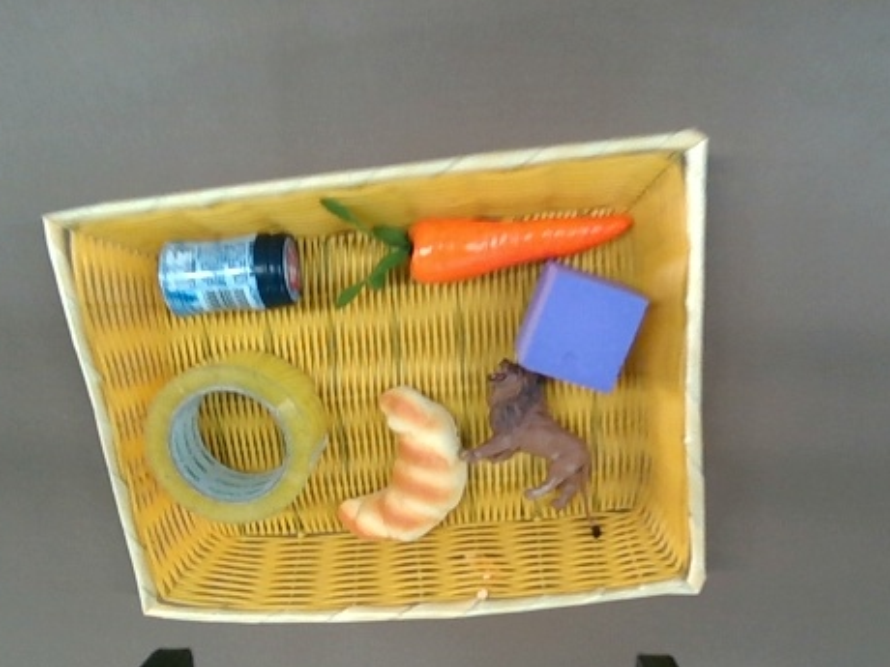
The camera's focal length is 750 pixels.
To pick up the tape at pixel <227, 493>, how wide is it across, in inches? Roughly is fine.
5 inches

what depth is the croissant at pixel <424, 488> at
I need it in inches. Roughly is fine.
20 inches

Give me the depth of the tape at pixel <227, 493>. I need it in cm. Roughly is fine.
50 centimetres

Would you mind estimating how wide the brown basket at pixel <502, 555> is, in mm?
387 millimetres

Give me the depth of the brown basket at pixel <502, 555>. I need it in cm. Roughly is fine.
54 centimetres

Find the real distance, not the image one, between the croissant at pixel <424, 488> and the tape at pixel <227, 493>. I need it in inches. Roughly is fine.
5 inches

